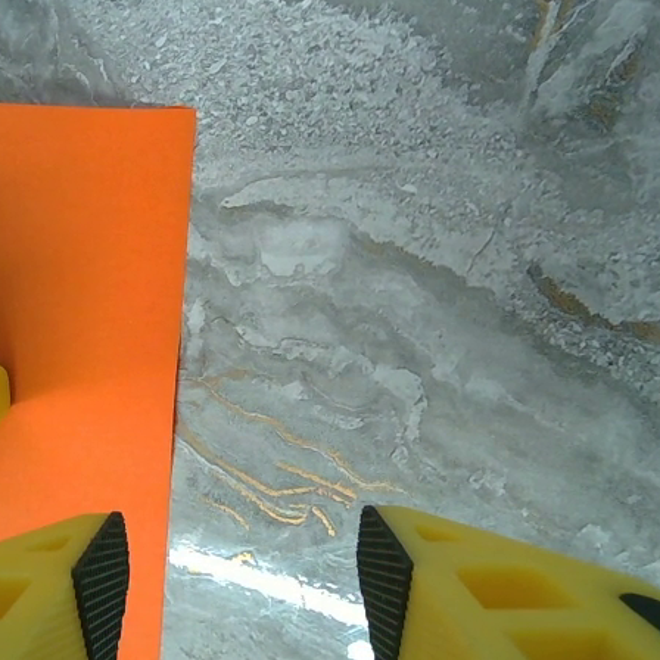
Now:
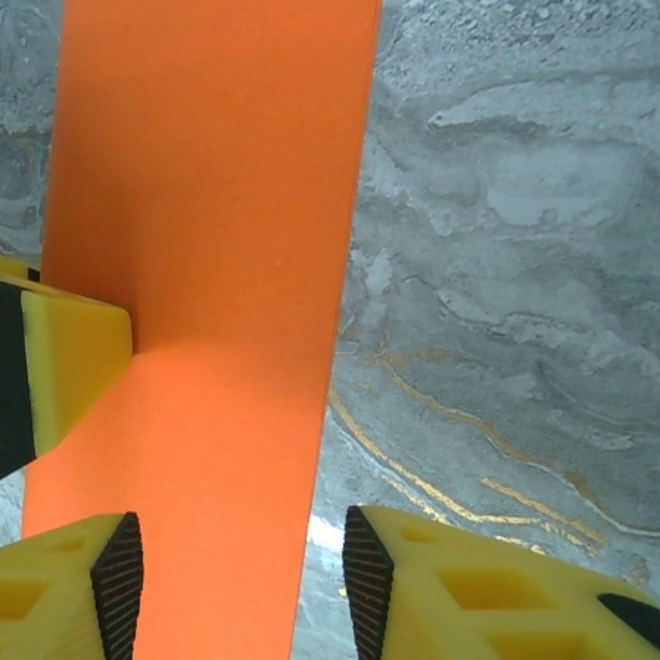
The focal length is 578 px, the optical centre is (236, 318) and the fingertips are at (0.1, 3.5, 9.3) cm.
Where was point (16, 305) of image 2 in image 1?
out of view
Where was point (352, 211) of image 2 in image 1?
[184, 279]
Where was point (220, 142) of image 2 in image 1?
[76, 224]
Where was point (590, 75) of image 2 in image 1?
[314, 173]
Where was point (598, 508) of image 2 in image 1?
[348, 472]
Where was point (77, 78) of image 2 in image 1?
out of view
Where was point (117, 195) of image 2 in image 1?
out of view
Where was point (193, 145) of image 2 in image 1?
[56, 227]
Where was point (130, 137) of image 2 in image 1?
[6, 221]
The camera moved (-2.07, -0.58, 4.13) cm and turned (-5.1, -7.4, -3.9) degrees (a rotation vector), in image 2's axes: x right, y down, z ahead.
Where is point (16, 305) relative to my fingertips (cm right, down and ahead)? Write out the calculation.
In image 1: out of view, so can't triangulate
Depth by eye ~ 11.4 cm
Right of the camera = (x - centre x) * depth / focal length = (16 - 236) * 11.4 / 578 = -4.3 cm
Down from the camera = (y - centre y) * depth / focal length = (305 - 318) * 11.4 / 578 = -0.3 cm
From the fingertips = (right, down, depth) - fingertips = (-4.3, -0.3, 11.4) - (0.1, 3.5, 9.3) = (-4.4, -3.8, 2.1) cm
Would closing now pinch that exact spot? no
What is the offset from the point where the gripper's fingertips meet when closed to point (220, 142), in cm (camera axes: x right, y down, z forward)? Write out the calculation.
In image 1: (76, 224)
Lens distortion: small
Corrected for the turn = (76, 224) rotated by (5.1, 7.4, 3.9) degrees = (160, 165)
Disparity in x = 160 - 220 = -60 px
Pixels from centre = 160 - 236 = -76 px
Depth = (focal length * move right - pixels from centre * move ahead) / disparity = (578 * (-2.07) - (-76) * 4.13) / (-60) = (-1196.46 - (-313.88)) / (-60) = -882.58 / (-60) = 14.7 cm
Right of the camera = (x - centre x) * depth / focal length = (220 - 236) * 14.7 / 578 = -0.4 cm
Down from the camera = (y - centre y) * depth / focal length = (142 - 318) * 14.7 / 578 = -4.5 cm
From the fingertips = (right, down, depth) - fingertips = (-0.4, -4.5, 14.7) - (0.1, 3.5, 9.3) = (-0.5, -8.0, 5.4) cm
Would closing now pinch that exact spot? no
